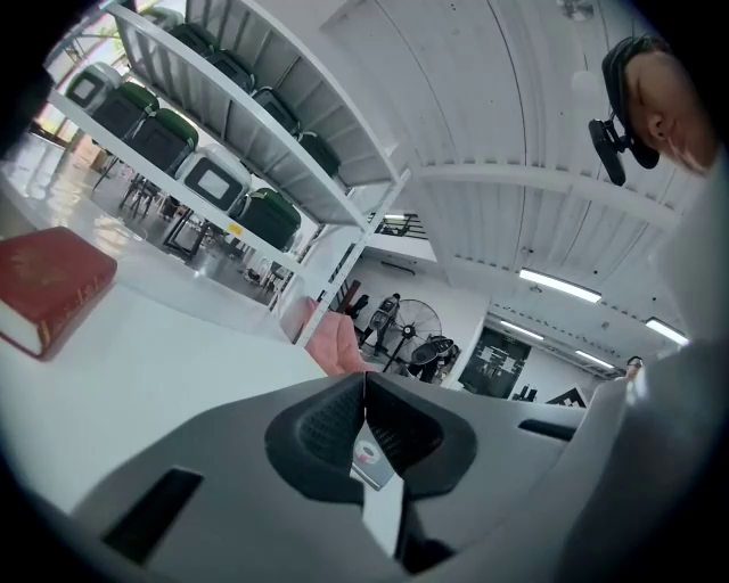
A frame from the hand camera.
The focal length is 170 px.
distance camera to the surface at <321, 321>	5.1ft
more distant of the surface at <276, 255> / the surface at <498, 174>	the surface at <498, 174>
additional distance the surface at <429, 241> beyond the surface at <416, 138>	5.1ft
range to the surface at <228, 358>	1.0ft
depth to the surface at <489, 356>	17.2ft
